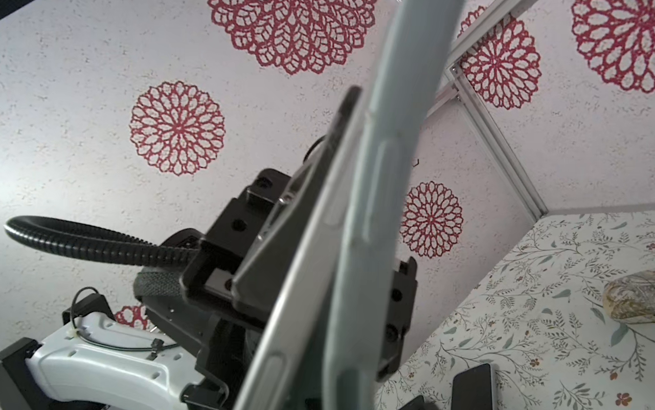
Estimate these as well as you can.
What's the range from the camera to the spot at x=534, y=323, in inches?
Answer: ~19.9 in.
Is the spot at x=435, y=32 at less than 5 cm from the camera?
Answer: No.
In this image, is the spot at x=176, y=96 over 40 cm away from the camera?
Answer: Yes.
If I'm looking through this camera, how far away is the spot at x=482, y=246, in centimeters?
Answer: ~80.2 cm.
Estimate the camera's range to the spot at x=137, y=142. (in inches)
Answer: ~28.3 in.
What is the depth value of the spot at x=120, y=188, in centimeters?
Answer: ~71.0 cm.
